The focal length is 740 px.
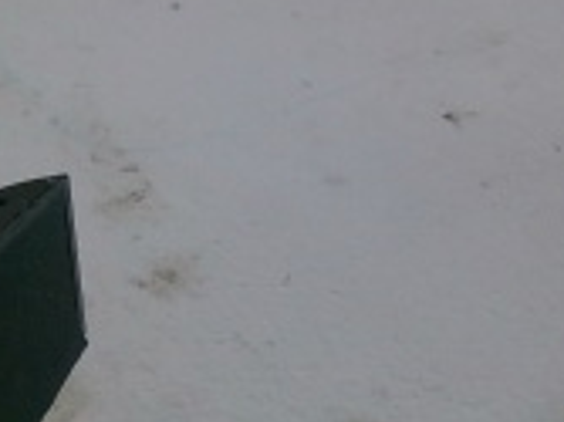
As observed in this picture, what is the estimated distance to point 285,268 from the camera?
0.644 ft

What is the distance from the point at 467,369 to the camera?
0.548ft

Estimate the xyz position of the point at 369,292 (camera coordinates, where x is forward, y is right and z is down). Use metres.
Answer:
(0.188, 0.023, 0.021)

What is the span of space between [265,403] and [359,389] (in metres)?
0.02

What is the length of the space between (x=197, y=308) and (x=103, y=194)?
5.9cm

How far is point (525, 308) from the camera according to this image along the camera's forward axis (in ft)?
0.60

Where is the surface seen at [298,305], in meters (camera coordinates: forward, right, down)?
(0.184, 0.004, 0.024)

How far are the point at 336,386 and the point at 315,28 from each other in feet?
0.68

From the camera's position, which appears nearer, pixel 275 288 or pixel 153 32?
pixel 275 288

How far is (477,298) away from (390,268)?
0.080 ft

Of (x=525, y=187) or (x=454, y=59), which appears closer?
(x=525, y=187)

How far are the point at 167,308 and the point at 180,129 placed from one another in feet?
0.29

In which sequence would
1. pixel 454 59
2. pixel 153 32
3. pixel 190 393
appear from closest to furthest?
pixel 190 393, pixel 454 59, pixel 153 32

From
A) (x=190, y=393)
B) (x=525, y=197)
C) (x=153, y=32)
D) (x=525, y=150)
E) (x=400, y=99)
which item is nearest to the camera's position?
(x=190, y=393)

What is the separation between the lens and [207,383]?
16.4 cm

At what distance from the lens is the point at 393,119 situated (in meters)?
0.26

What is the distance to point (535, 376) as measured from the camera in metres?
0.17

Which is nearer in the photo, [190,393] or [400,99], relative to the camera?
[190,393]

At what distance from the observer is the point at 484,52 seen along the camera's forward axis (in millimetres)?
313

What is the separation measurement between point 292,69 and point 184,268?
0.417ft

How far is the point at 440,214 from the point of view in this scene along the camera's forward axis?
8.53 inches

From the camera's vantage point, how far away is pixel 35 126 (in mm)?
257

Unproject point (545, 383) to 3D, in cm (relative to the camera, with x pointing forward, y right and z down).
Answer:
(16.4, 6.0, 3.9)
